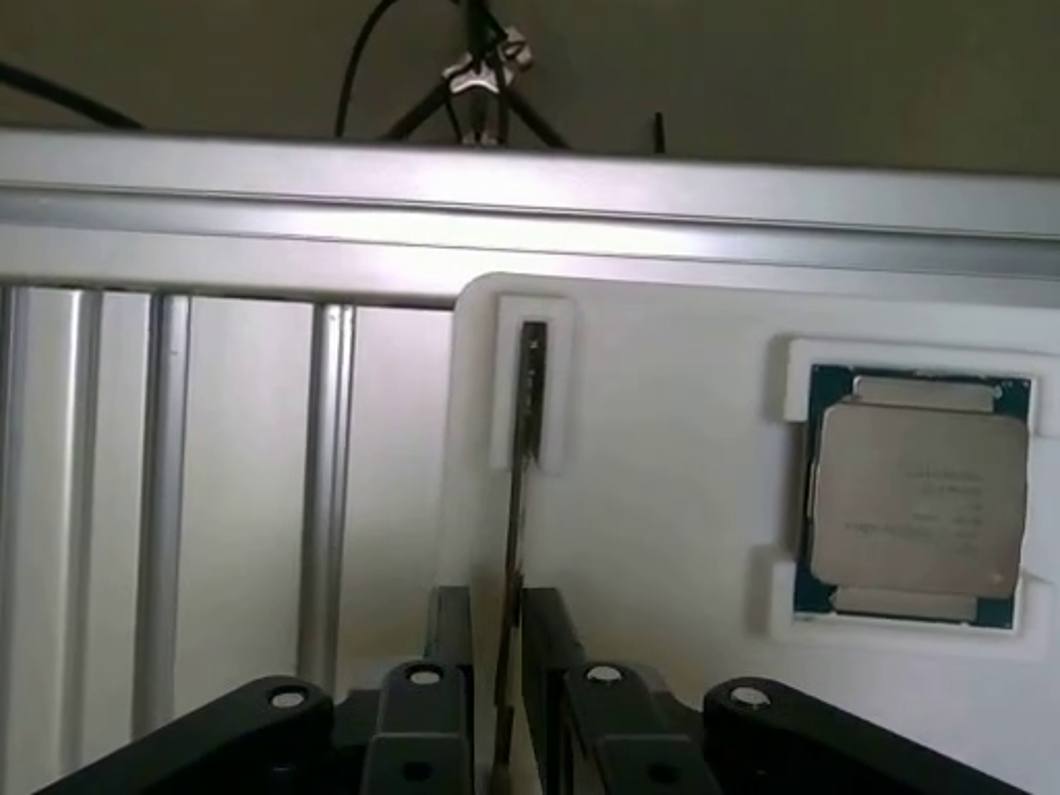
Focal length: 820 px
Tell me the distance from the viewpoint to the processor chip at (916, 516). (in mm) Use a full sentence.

The processor chip at (916, 516) is at a depth of 166 mm.

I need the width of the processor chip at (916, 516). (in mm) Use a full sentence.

The breadth of the processor chip at (916, 516) is about 44 mm.

